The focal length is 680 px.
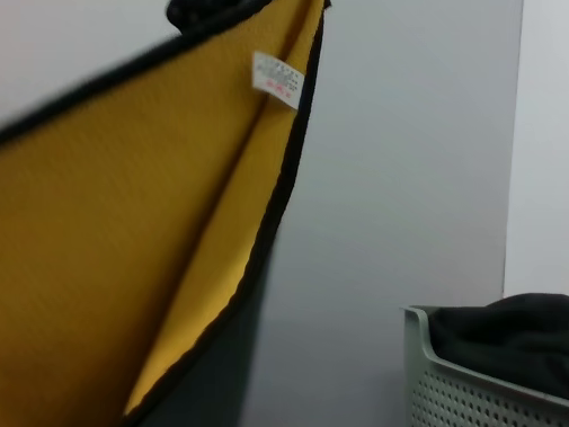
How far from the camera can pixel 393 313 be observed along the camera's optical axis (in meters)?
0.793

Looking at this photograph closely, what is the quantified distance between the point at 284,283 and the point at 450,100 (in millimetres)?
293

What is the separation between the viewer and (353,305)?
2.559 feet

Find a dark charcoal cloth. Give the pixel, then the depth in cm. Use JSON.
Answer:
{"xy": [523, 340], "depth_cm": 50.5}

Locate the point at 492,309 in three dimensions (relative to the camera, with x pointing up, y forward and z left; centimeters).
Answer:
(-8.0, 56.7, -17.5)

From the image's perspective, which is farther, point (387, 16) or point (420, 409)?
point (387, 16)

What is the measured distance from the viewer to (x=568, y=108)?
748mm

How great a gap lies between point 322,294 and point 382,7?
0.336 m

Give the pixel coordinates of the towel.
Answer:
(96,239)

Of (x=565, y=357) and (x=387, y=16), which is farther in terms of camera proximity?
(x=387, y=16)

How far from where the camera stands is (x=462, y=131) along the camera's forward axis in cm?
81.1

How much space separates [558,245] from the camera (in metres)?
0.752

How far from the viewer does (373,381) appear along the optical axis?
785 millimetres

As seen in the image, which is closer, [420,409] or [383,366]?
[420,409]

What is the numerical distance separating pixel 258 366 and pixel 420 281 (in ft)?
0.703

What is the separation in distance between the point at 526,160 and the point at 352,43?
0.824 ft

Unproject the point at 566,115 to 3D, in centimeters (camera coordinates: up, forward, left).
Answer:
(10.9, 75.1, -31.4)

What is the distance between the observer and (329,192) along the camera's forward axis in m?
0.772

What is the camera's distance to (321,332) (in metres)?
0.772
